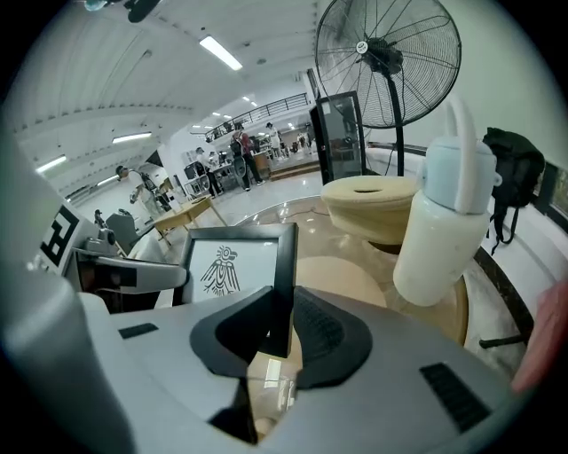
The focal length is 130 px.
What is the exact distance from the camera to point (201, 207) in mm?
1256

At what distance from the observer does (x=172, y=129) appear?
292.4 cm

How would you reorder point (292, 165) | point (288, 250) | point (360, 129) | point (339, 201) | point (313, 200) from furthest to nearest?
point (292, 165), point (360, 129), point (313, 200), point (339, 201), point (288, 250)

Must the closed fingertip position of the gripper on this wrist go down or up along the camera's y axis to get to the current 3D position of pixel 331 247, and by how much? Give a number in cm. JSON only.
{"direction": "down", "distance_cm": 5.2}

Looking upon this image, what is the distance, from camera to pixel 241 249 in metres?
0.127

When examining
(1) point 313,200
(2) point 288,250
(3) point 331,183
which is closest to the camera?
(2) point 288,250

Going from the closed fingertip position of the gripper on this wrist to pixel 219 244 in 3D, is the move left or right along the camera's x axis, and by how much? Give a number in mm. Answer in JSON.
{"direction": "left", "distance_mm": 63}

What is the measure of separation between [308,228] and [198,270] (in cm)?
42.5

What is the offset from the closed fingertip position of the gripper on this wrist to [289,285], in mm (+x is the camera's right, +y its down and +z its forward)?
(12, 0, 0)

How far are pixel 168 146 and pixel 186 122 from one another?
110.2 cm

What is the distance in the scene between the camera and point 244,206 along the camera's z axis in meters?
2.161

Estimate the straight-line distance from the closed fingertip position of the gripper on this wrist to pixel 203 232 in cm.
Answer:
10.8

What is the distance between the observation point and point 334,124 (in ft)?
3.475

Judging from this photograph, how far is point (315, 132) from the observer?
1.403 metres

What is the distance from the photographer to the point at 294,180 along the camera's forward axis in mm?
2721

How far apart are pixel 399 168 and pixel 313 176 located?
85.21 inches

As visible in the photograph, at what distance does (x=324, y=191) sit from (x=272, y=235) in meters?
0.208

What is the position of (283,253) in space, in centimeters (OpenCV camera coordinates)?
(-0.1, 2.6, 11.5)

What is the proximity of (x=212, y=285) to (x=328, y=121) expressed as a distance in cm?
146.9

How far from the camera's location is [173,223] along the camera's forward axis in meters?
1.170

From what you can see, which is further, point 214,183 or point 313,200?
point 214,183

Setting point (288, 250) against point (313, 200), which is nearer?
point (288, 250)

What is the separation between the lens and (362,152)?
106.9 centimetres

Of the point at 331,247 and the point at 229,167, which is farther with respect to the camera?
the point at 229,167

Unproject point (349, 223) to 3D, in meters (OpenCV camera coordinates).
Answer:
(0.130, 0.000, 0.254)

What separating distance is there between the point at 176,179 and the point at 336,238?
18.333 ft

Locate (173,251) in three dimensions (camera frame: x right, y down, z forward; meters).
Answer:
(-1.490, 0.385, 1.486)
